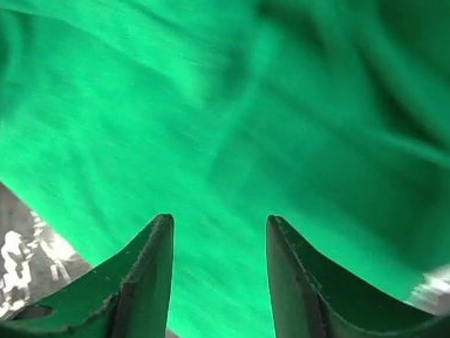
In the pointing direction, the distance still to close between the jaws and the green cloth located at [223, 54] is 4.9 centimetres.
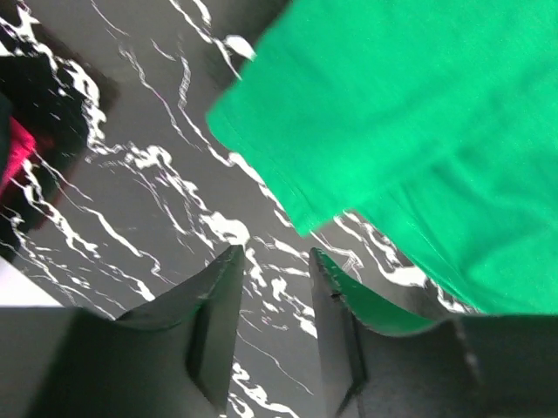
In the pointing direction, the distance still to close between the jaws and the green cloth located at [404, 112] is 8.2 centimetres.
